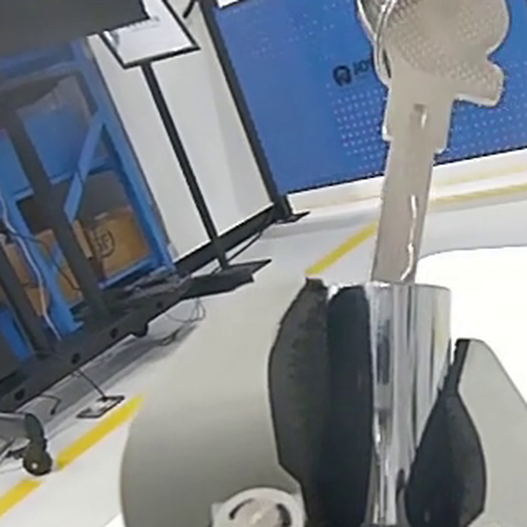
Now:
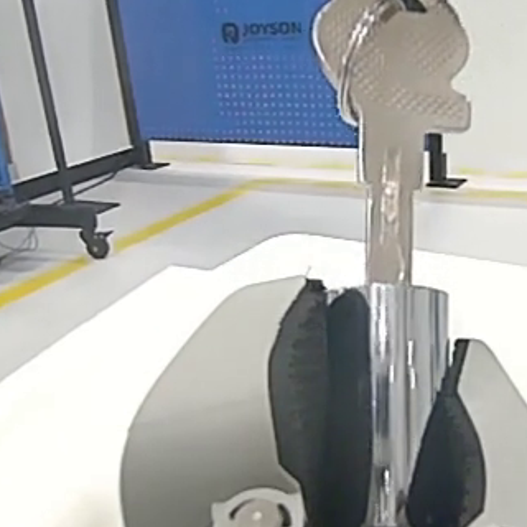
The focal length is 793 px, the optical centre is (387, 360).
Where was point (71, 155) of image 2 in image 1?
[220, 224]
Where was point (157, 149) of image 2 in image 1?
[295, 201]
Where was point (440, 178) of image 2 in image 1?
out of view
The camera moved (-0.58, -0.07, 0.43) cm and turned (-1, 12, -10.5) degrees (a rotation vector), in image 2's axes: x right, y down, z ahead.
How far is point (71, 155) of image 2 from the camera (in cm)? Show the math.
In image 1: (220, 224)
Lens distortion: small
With the camera's turn undone = (220, 224) rotated by (1, -12, 10.5) degrees = (68, 154)
Disparity in x = 68 - 71 = -3 px, too small to triangulate
Depth ≈ 342.8 cm
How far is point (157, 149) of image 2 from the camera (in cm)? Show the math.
In image 1: (295, 201)
Lens distortion: small
With the camera's turn undone = (295, 201) rotated by (1, -12, 10.5) degrees = (154, 149)
Disparity in x = 154 - 157 = -3 px, too small to triangulate
Depth ≈ 381.1 cm
